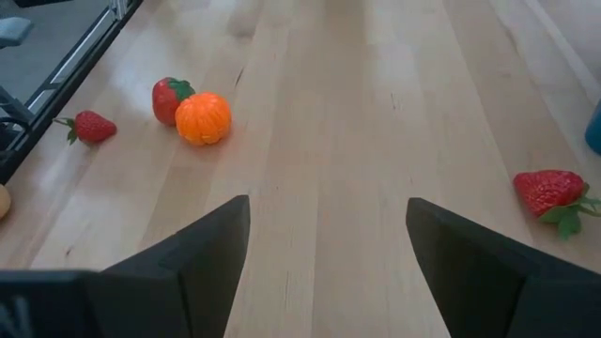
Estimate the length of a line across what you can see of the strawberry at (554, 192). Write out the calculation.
Real span ≈ 4.1 cm
Edge pixels: (539, 172), (580, 226)
Span in the image = sqrt((580 - 539)^2 + (226 - 172)^2) = 68 px
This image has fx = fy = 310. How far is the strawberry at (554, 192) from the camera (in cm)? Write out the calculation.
Distance = focal length * real span / span in the image = 310 * 4.1 / 68 = 18.7 cm
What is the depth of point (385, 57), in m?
0.333
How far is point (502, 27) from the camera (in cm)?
32.8
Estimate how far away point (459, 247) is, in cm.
7.8
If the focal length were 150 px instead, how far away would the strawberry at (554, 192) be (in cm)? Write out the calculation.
Distance = focal length * real span / span in the image = 150 * 4.1 / 68 = 9.0 cm
